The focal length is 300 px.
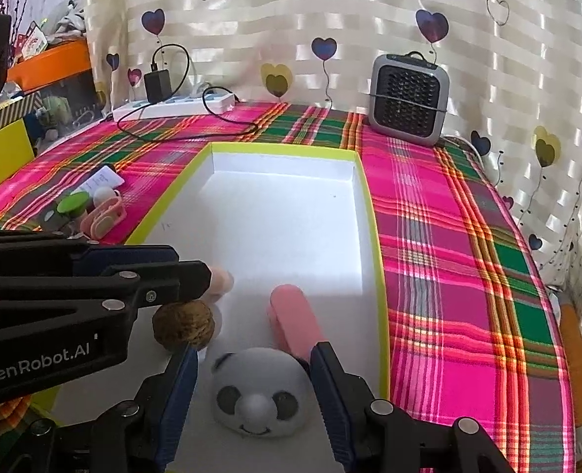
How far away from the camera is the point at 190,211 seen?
25.3 cm

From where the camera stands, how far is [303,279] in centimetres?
19.5

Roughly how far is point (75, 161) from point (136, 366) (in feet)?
1.275

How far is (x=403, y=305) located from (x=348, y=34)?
1.568 feet

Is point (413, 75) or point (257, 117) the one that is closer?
point (413, 75)

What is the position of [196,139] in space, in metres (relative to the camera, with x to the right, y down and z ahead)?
(-0.129, -0.141, 0.401)

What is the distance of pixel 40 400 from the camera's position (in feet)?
0.351

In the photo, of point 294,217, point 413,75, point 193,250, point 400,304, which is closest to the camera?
point 400,304

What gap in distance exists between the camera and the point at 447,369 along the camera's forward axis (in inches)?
5.67

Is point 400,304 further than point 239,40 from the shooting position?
No

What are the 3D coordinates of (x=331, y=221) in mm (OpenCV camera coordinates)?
(33, -13, 247)

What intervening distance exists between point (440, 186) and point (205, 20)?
0.524 m

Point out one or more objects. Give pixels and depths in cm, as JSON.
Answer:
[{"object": "walnut", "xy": [185, 325], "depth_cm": 13.4}, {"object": "pink stapler", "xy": [295, 320], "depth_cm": 13.6}, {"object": "panda-face toy", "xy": [261, 399], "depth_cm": 9.9}]

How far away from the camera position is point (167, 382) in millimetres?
80

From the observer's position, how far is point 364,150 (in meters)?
0.385

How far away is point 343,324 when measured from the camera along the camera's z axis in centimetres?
16.8

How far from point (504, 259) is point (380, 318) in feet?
0.588

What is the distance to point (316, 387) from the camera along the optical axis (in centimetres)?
10.0
